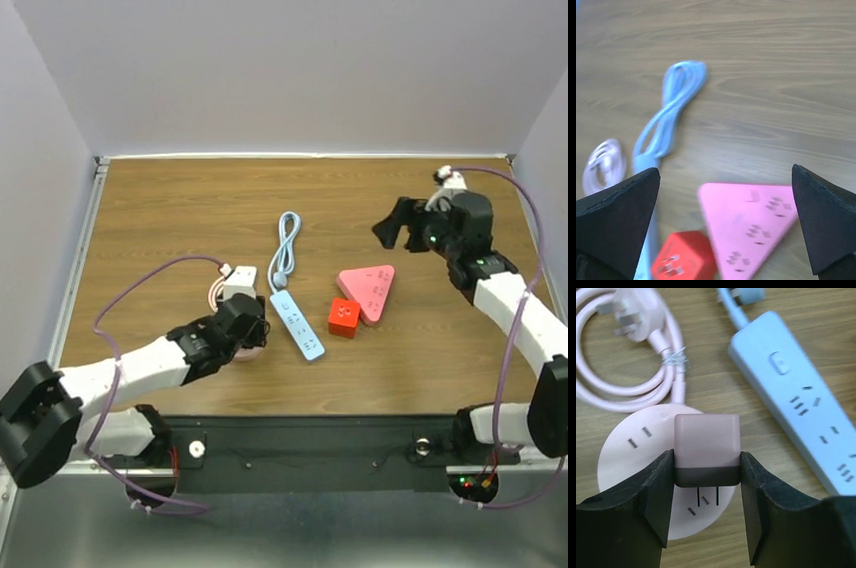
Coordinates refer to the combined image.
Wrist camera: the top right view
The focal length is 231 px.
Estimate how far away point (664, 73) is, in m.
0.453
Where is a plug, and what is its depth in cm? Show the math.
Pixel: (684, 259)
Edge pixels: (658, 255), (714, 255)
Apparent size = 714 - 658 = 56 px
Physical size ≈ 7.2 cm
Depth = focal length · physical size / apparent size = 231 · 7.2 / 56 = 29.7 cm
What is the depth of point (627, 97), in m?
0.477
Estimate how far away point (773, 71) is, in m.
0.360
